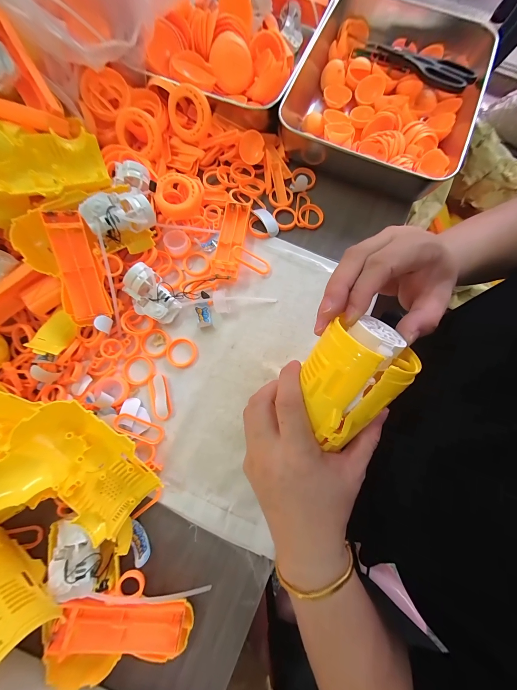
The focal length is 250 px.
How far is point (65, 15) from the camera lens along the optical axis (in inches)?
11.07

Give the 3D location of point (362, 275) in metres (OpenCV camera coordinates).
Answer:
(0.065, -0.043, 0.156)

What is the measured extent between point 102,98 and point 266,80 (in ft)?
0.732

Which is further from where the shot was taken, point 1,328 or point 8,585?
point 1,328

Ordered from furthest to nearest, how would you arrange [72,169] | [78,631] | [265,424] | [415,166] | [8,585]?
[415,166]
[72,169]
[78,631]
[8,585]
[265,424]

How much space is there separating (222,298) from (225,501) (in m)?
0.227

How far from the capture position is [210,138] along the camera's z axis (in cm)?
34.6

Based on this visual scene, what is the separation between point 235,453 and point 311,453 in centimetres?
14.2

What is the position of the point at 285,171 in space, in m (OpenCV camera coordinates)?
(0.039, -0.252, 0.362)

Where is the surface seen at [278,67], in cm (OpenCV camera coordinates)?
(2.7, -37.7, 33.8)

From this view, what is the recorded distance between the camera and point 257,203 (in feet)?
1.162

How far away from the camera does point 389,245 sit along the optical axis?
0.161 metres

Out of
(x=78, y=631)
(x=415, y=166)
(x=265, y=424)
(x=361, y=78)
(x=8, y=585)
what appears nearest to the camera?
(x=265, y=424)

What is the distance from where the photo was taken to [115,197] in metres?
0.272

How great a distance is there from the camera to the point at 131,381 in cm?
29.4

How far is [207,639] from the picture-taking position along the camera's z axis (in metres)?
0.243

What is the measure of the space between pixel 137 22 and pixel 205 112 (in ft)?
0.416

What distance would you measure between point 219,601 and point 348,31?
2.586 ft

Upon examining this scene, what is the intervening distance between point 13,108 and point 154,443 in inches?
15.24

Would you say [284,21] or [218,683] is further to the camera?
[284,21]

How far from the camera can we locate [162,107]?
0.345 metres

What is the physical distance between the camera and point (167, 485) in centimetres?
26.8
